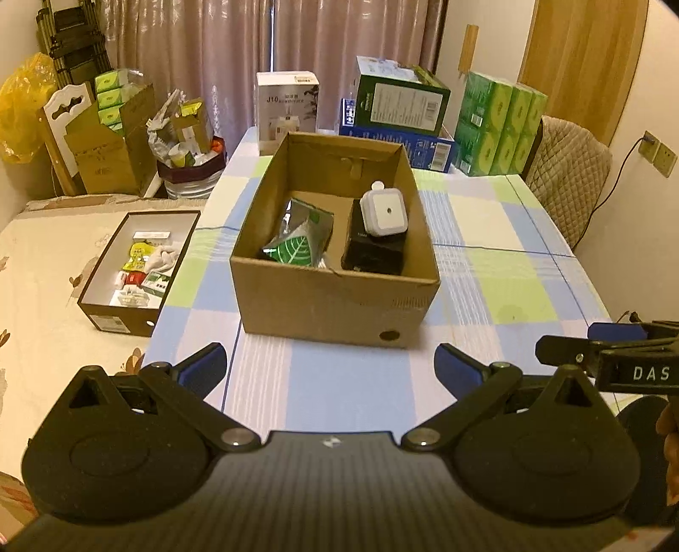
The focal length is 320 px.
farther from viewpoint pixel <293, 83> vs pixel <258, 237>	pixel <293, 83>
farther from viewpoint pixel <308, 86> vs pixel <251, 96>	pixel <251, 96>
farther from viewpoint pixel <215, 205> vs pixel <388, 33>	pixel <388, 33>
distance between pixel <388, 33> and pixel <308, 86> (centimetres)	105.9
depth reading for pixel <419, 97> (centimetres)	60.1
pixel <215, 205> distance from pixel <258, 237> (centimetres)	21.3
